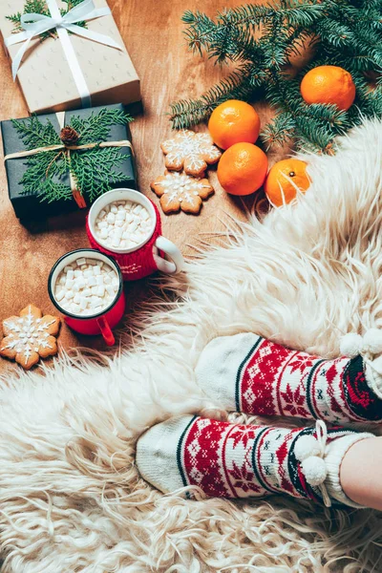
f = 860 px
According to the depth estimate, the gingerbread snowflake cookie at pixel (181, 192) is 1.021 metres from the camera.
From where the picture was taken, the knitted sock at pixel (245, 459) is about 0.911 metres away.
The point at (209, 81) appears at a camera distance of 1.068 metres.
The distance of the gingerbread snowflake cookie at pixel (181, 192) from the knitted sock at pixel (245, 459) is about 0.323 metres.
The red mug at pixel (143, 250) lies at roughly 0.933 metres from the camera.
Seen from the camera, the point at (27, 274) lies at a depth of 1.006 metres.
